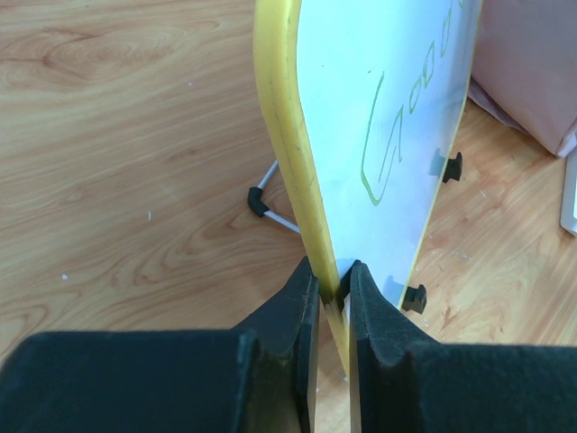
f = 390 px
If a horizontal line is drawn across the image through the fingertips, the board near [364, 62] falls above it.
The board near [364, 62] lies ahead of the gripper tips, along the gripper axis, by 0.02 m.
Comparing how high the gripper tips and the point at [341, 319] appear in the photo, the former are higher.
